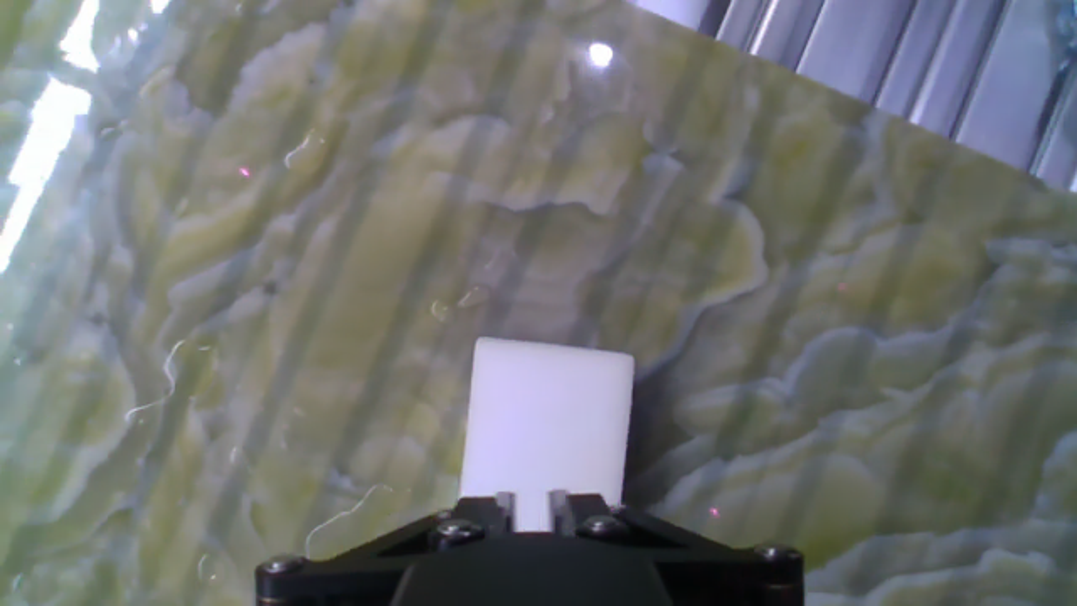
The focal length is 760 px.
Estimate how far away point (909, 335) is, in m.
0.35
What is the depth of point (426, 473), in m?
0.35
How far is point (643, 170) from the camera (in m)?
0.35
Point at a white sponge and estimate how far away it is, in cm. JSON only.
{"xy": [551, 389], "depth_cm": 32.2}
